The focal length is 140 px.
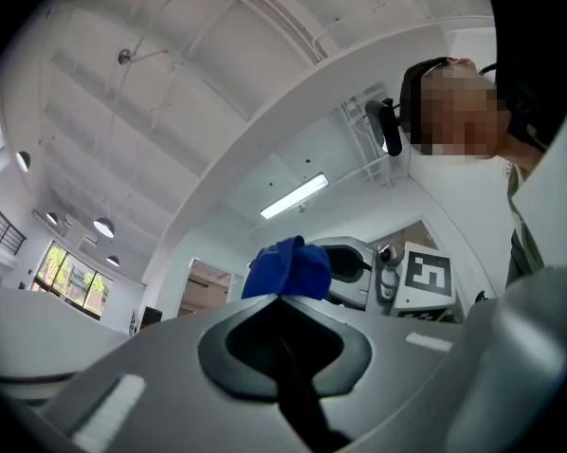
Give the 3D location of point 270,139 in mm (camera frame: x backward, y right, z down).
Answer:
(-780, -74, -521)

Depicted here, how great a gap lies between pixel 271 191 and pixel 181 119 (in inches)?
84.87

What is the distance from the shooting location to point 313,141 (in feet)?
7.232

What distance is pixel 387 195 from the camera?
229.8 centimetres

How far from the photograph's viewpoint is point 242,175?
0.973 metres

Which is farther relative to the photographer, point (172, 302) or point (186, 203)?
point (172, 302)

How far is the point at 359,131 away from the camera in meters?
1.748

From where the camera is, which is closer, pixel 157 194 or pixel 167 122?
pixel 167 122

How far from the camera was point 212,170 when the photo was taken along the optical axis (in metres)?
0.922

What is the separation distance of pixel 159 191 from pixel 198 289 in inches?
139.68

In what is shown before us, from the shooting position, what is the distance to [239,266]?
10.382 feet

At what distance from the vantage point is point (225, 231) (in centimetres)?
323.8

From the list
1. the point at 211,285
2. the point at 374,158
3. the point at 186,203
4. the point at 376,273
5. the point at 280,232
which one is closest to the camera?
the point at 376,273

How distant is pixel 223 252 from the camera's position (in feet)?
9.914

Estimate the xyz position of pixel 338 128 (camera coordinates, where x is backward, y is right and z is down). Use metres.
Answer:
(-1.992, 0.892, -1.594)

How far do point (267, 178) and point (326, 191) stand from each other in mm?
1256

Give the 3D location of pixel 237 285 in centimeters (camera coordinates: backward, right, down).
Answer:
(-287.7, -98.8, 128.4)

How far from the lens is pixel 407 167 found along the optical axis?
6.591ft

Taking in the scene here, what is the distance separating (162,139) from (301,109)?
8.570ft

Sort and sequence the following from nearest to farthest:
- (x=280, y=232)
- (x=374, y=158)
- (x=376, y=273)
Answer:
(x=376, y=273)
(x=374, y=158)
(x=280, y=232)

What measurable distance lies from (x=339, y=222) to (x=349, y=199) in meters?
0.558

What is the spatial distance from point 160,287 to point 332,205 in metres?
3.577
